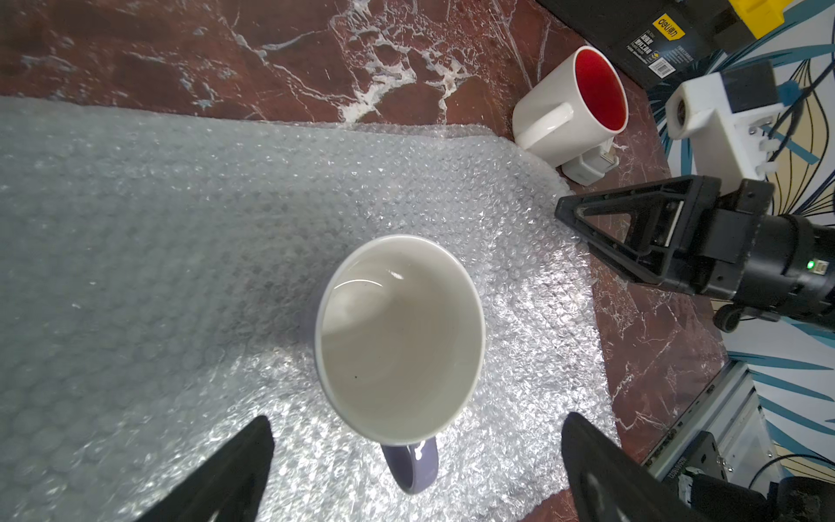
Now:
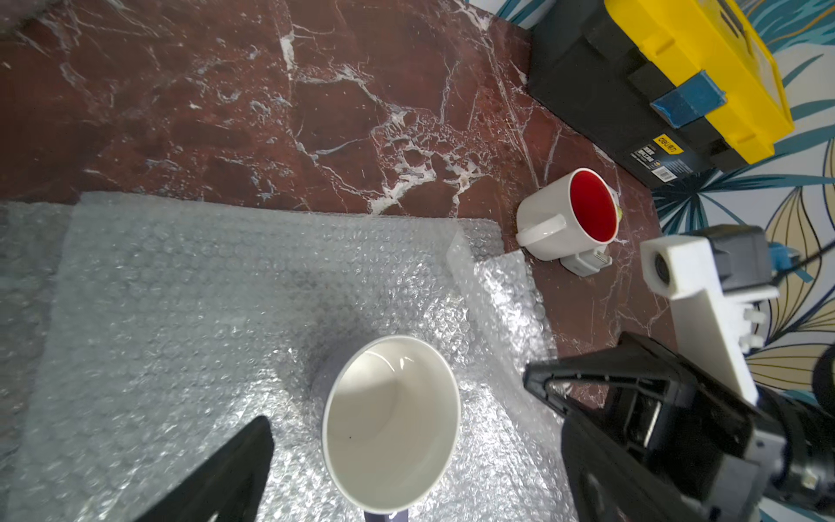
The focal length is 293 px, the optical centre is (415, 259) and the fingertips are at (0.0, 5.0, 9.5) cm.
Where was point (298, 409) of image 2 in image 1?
[289, 353]
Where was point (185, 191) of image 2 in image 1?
[89, 99]
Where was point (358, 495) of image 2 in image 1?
[377, 429]
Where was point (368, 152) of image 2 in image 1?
[329, 47]
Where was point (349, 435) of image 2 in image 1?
[354, 375]
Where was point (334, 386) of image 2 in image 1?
[319, 315]
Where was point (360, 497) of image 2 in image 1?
[380, 432]
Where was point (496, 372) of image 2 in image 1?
[517, 284]
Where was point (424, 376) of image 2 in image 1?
[428, 281]
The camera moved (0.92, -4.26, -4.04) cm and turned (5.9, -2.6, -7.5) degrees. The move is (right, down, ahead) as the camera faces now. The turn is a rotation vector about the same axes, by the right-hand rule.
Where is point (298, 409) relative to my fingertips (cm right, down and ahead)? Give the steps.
Match in image 1: (289, 353)
Lens distortion: small, but non-square pixels can throw off triangulation
Depth by eye: about 22.3 cm
Right of the camera: about -9.0 cm
Down from the camera: about 10.7 cm
From the fingertips = (right, down, depth) - fingertips = (-9.0, 10.7, 22.3) - (0.0, 5.0, 9.5) = (-9.0, 5.7, 12.8) cm
Between the fingers? no
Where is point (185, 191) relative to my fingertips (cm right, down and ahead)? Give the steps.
Match in image 1: (89, 99)
Lens distortion: small
Corrected for the turn = (89, 99) rotated by (-5.9, 2.6, 7.5) degrees = (152, 107)
Parallax in y = 107 - 191 = -84 px
Pixels from centre = 107 - 259 = -152 px
Depth = (focal length * move down - pixels from centre * move ahead) / parallax = (293 * (-4.26) - (-152) * (-4.04)) / (-84) = (-1248.18 - 614.08) / (-84) = -1862.26 / (-84) = 22.2 cm
Right of the camera: about -17.6 cm
Down from the camera: about -4.8 cm
From the fingertips = (right, down, depth) - fingertips = (-17.6, -4.8, 22.2) - (0.0, 5.0, 9.5) = (-17.6, -9.8, 12.7) cm
Between the fingers? no
